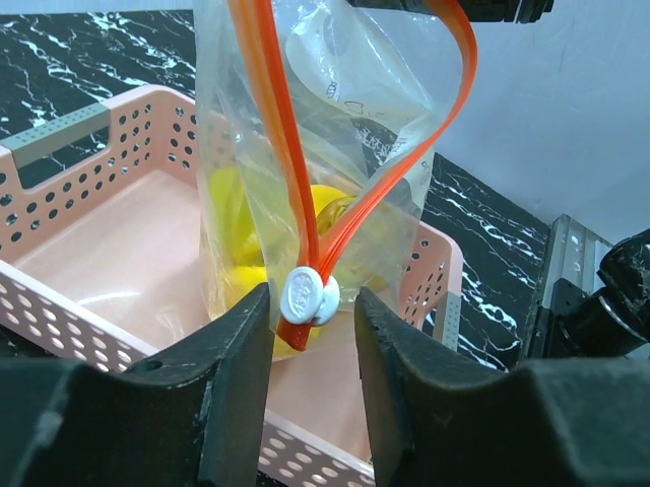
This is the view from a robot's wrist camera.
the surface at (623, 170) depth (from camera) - 22.8 inches
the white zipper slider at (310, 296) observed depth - 4.6 inches
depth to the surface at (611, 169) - 23.1 inches
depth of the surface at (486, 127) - 25.3 inches
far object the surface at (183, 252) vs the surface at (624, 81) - the surface at (624, 81)
